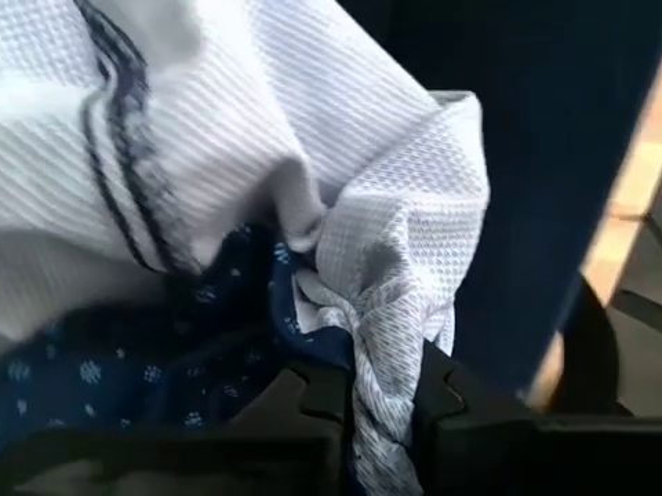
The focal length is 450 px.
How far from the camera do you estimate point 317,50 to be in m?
0.11

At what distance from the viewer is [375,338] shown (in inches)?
3.09

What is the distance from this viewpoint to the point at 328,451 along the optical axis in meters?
0.04

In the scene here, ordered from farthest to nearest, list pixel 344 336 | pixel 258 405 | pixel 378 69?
pixel 378 69, pixel 344 336, pixel 258 405

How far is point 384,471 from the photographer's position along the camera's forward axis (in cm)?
6.9

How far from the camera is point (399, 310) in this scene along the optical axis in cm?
8.1

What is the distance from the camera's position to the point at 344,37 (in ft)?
0.35

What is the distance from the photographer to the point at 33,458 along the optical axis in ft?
0.11

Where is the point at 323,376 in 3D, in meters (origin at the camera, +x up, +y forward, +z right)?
(-0.020, 0.070, -0.001)

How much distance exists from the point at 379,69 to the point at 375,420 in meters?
0.08

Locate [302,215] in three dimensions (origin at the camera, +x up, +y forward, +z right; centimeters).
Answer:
(0.8, 11.1, -0.7)

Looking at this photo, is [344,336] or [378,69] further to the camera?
[378,69]

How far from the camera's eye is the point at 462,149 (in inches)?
4.18

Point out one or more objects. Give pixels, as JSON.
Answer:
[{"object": "navy dotted cloth", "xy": [76, 393]}]

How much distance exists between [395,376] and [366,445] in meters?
0.01

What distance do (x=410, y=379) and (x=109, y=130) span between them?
0.08 metres

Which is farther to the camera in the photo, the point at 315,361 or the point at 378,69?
the point at 378,69
